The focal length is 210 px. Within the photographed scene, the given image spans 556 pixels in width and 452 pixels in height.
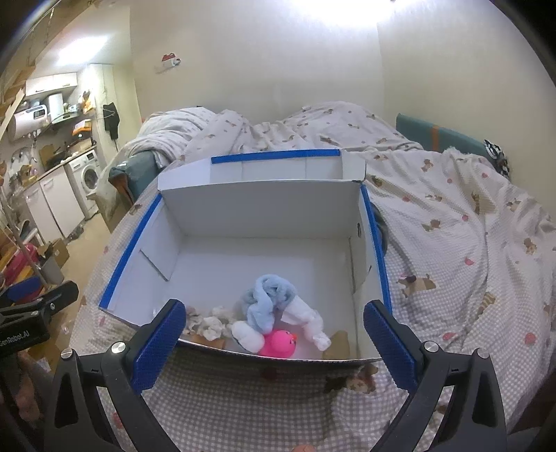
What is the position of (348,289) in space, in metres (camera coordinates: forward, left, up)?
(0.307, -0.110, -0.074)

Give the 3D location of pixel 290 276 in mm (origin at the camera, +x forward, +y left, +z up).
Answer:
(336, -22, -57)

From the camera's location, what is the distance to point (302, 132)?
1083 mm

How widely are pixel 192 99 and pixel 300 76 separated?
87.3 cm

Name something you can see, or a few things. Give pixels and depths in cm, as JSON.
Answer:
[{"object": "open blue-and-white cardboard box", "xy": [264, 205], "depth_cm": 33.5}, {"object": "light-blue plush", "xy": [268, 296], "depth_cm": 25.3}, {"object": "rumpled duvet", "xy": [434, 195], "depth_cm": 53.0}, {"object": "pink ball-like toy", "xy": [278, 342], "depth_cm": 23.6}, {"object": "white plush", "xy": [306, 322], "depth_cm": 25.7}]

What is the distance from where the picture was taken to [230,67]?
4.026 ft

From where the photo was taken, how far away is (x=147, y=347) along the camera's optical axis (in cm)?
6.4

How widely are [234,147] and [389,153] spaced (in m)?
0.738

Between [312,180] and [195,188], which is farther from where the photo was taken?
[195,188]

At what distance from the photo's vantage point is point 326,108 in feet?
3.862

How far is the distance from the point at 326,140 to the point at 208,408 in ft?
3.884

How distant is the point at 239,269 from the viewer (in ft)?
1.170

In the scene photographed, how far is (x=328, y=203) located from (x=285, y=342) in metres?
0.207

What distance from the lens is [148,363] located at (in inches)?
2.45

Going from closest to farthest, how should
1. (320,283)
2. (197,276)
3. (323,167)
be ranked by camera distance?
(320,283), (197,276), (323,167)

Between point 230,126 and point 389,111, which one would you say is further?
point 389,111

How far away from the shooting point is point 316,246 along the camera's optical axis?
1.206 feet

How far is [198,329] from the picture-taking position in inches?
10.60
